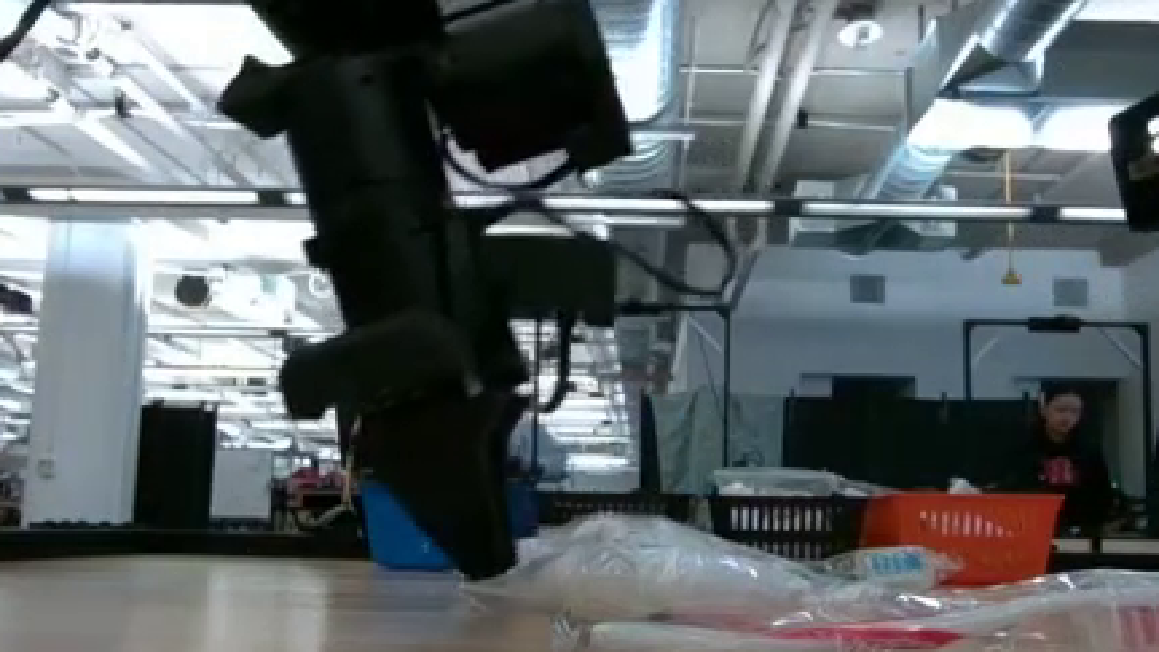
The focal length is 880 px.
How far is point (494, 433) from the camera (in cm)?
37.6
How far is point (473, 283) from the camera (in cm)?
32.2
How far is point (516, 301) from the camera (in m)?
0.327
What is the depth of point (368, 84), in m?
0.324
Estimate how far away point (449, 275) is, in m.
0.322
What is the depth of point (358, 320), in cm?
26.3
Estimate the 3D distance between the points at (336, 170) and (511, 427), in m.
0.123
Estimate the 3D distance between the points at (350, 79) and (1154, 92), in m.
0.332
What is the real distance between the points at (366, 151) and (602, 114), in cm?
8.9
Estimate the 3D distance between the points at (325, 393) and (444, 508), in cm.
7.8
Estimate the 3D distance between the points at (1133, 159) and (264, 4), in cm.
37.3
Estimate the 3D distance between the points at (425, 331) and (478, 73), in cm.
11.8
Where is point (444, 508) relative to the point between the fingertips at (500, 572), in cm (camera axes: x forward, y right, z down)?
-3.1, -1.6, -2.9
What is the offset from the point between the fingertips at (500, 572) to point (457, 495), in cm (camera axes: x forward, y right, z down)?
-3.1, -1.1, -3.4
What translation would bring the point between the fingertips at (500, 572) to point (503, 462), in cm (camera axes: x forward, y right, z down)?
1.9, -0.2, -4.4
